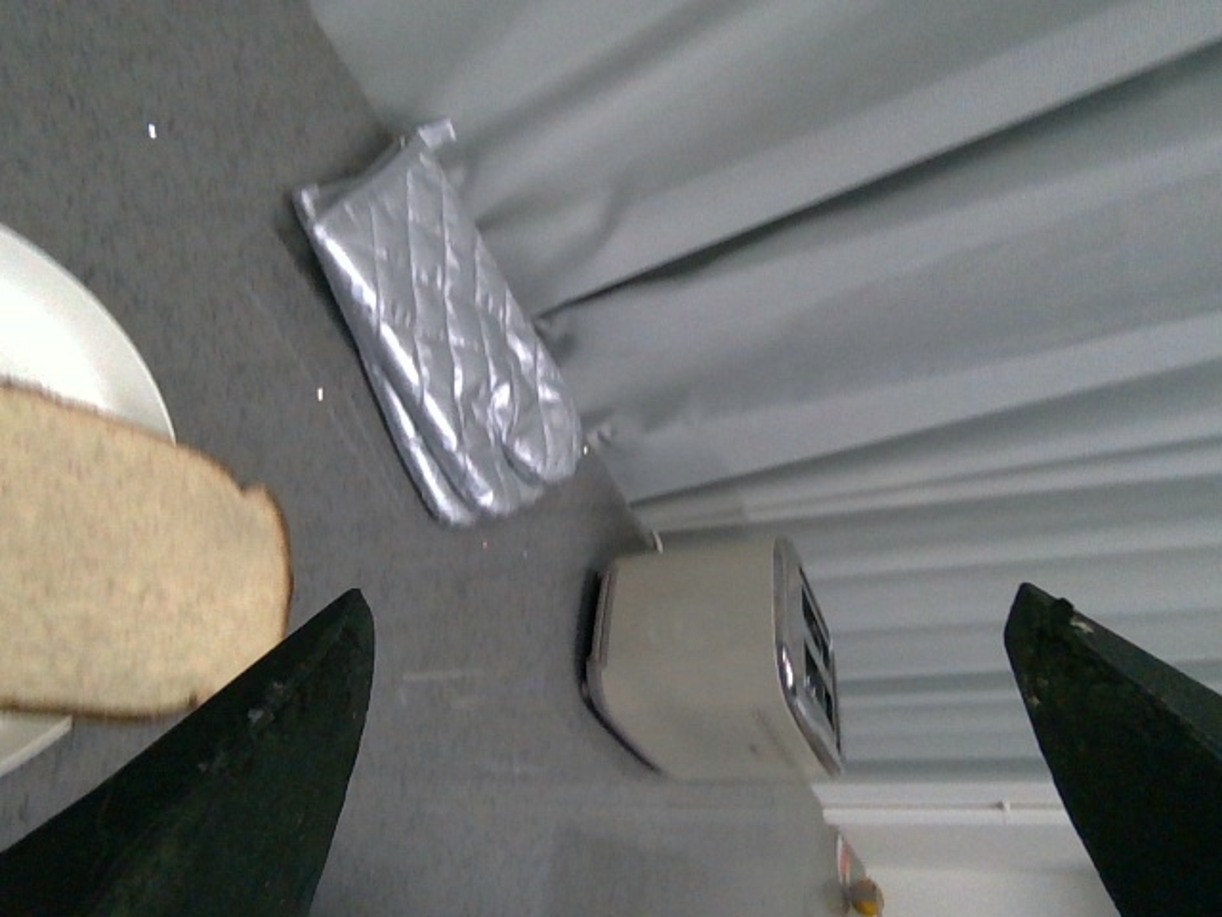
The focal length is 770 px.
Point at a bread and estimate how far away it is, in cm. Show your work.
Pixel: (146, 587)
Endpoints: (145, 432), (145, 713)
Size in the image = 713 − 432 = 281 px
Real size ≈ 10.3 cm
Distance from the camera = focal length × real size ÷ size in the image = 770 × 10.3 ÷ 281 = 28.2 cm
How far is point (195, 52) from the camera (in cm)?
37.0
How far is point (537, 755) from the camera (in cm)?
56.2
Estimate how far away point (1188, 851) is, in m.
0.072
